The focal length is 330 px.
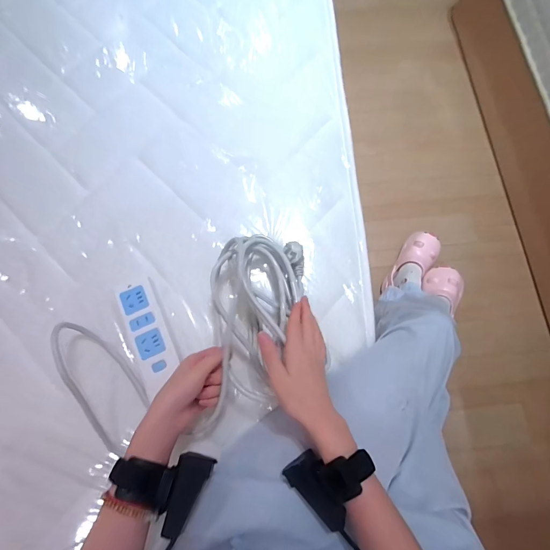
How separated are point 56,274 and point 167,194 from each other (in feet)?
0.67

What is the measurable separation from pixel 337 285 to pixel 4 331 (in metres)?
0.50

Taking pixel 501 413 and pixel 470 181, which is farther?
pixel 470 181

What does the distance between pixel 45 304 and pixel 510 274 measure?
3.915 ft

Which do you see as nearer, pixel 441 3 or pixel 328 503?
pixel 328 503

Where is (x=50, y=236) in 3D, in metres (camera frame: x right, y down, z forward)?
(-0.344, -0.059, 0.501)

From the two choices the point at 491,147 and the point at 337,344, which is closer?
the point at 337,344

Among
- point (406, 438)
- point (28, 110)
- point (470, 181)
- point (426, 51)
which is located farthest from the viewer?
point (426, 51)

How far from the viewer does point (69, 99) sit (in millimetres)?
596

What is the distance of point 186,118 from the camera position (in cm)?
57.6

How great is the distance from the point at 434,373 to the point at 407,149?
0.94 meters

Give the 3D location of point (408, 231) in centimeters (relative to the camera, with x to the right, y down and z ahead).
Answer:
(44.0, -14.3, 108.2)

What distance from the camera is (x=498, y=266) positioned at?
1.03 meters

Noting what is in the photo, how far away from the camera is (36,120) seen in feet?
1.91

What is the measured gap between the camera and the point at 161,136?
0.56m

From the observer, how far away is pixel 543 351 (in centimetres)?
95.9

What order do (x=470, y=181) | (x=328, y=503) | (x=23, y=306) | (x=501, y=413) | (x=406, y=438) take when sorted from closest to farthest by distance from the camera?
(x=328, y=503)
(x=406, y=438)
(x=23, y=306)
(x=501, y=413)
(x=470, y=181)

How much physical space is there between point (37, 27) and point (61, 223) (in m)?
0.43

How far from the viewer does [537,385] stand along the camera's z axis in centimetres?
90.3

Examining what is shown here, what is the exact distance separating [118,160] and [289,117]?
1.001 ft

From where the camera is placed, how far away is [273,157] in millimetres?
555

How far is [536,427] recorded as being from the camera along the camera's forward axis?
90.5 cm

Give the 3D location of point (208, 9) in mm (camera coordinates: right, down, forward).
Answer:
(-132, -529, 653)
